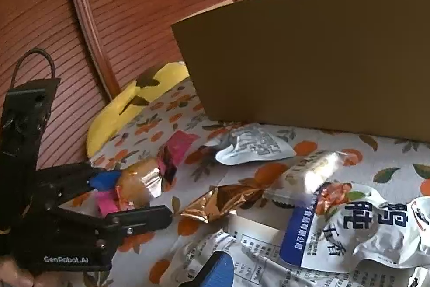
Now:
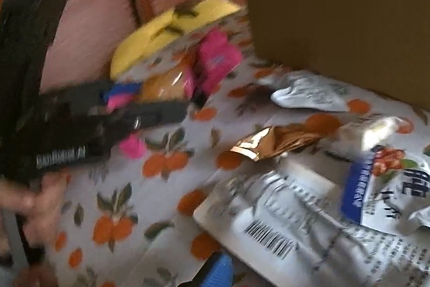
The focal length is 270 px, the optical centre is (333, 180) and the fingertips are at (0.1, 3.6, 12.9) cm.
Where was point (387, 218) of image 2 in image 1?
[330, 256]
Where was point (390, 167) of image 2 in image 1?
[335, 203]
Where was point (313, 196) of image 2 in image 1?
[258, 247]
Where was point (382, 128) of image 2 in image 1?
[324, 166]
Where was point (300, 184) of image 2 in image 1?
[248, 238]
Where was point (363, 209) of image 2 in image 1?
[305, 250]
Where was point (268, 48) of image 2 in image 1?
[216, 109]
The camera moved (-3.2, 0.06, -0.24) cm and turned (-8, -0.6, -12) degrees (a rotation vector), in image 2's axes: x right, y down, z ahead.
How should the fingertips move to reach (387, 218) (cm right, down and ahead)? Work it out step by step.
Match in image 1: (330, 256)
Lens distortion: small
With the camera's turn undone = (330, 256) rotated by (8, 0.6, 12) degrees = (321, 215)
Shift in x = 321 - 387 = -66 px
Pixels from centre = 321 - 333 = -12 px
Depth = (focal length * move right - pixels from centre * move ahead) / shift = (270 * (-3.2) - (-12) * (-0.24)) / (-66) = (-864 - 2.88) / (-66) = -866.88 / (-66) = 13.1 cm
Right of the camera = (x - centre x) * depth / focal length = (387 - 333) * 13.1 / 270 = 2.6 cm
Down from the camera = (y - centre y) * depth / focal length = (218 - 180) * 13.1 / 270 = 1.8 cm
From the fingertips = (right, down, depth) - fingertips = (2.6, 1.8, 13.1) - (0.1, 3.6, 12.9) = (2.5, -1.8, 0.2) cm
If I closed now, would that point be between the fingertips? maybe
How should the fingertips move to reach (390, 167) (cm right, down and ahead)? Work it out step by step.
Match in image 1: (335, 203)
Lens distortion: small
With the camera's turn undone = (335, 203) rotated by (8, 0.6, 12) degrees = (337, 166)
Shift in x = 337 - 390 = -53 px
Pixels from centre = 337 - 333 = 4 px
Depth = (focal length * move right - pixels from centre * move ahead) / shift = (270 * (-3.2) - 4 * (-0.24)) / (-53) = (-864 - (-0.96)) / (-53) = -863.04 / (-53) = 16.3 cm
Right of the camera ≈ 3.6 cm
Down from the camera ≈ -0.8 cm
From the fingertips = (right, down, depth) - fingertips = (3.6, -0.8, 16.3) - (0.1, 3.6, 12.9) = (3.5, -4.4, 3.4) cm
If I closed now, would that point be between the fingertips? no
